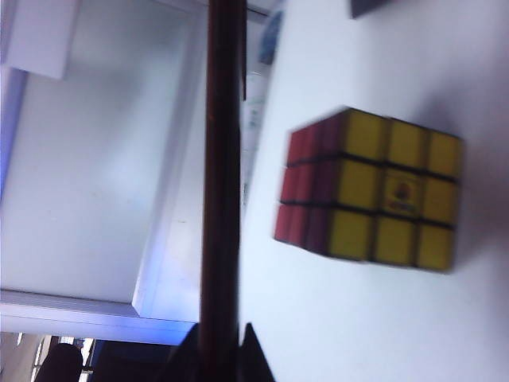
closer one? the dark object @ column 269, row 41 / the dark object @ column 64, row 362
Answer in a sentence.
The dark object @ column 269, row 41 is closer.

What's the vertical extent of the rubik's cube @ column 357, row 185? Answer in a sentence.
I'd say 6.0 cm.

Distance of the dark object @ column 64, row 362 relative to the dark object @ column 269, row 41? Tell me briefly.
roughly 129.1 cm

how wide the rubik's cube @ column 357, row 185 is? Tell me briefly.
Around 7.7 cm, I'd say.

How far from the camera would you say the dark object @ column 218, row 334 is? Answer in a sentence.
Its depth is about 8.4 cm.

